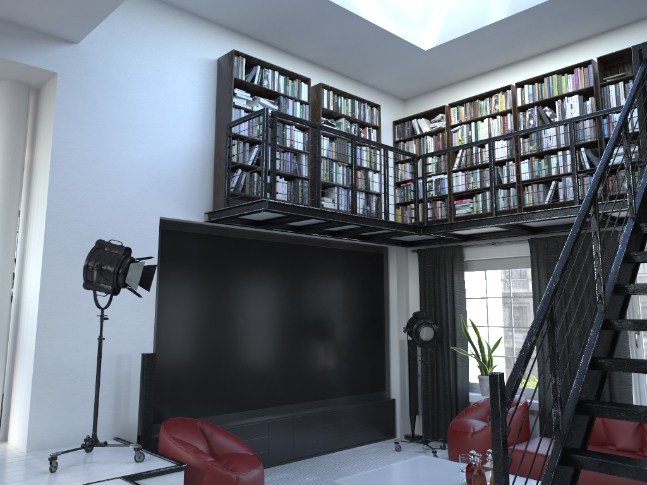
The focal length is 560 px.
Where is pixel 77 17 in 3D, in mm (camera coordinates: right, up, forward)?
(-1924, 1580, 4376)

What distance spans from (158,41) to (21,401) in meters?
3.37

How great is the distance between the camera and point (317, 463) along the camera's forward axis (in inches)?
230

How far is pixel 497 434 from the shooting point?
6.40ft

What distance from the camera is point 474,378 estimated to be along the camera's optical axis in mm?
6809

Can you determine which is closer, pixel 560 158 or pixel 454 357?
pixel 560 158

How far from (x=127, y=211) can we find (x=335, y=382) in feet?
10.4

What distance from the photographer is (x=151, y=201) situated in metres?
5.10

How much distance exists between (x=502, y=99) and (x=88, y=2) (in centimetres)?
448

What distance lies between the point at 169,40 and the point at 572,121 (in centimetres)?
390

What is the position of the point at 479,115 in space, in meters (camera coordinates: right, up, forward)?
(1.87, 1.26, 6.71)

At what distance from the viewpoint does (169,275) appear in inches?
207

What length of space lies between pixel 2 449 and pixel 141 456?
1.22m

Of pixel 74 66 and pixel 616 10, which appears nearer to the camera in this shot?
pixel 74 66

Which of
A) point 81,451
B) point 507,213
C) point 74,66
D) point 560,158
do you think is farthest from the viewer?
point 507,213

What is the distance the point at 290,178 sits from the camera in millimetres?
6067

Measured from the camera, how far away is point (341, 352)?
21.9ft

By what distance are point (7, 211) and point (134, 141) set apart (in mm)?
1190

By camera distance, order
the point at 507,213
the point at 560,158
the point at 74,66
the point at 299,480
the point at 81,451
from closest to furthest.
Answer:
the point at 81,451, the point at 74,66, the point at 299,480, the point at 560,158, the point at 507,213

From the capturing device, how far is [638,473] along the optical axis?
2063mm

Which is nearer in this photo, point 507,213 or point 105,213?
point 105,213

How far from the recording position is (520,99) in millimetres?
6325

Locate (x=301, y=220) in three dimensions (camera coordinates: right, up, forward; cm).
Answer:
(-21, -1, 543)
